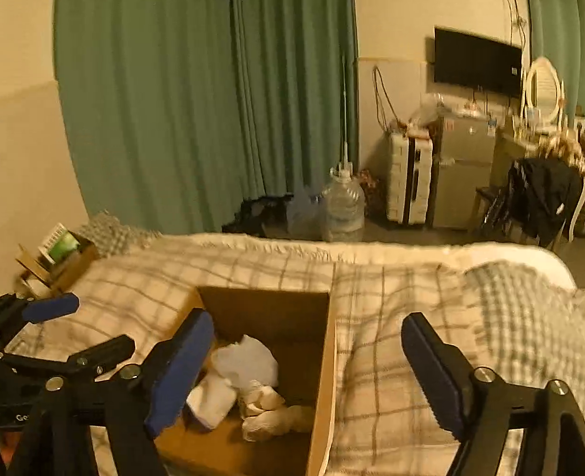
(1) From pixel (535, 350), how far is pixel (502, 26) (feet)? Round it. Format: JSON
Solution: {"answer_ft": 8}
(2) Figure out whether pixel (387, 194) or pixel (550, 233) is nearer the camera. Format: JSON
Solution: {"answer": "pixel (550, 233)"}
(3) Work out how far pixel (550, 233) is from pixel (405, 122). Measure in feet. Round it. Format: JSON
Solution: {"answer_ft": 4}
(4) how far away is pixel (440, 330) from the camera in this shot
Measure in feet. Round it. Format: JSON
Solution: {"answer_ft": 1}
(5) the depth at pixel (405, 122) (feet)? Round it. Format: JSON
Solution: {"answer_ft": 6}
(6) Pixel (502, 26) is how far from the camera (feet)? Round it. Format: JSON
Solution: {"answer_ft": 4}
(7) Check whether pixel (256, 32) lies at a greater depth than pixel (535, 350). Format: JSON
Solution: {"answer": true}
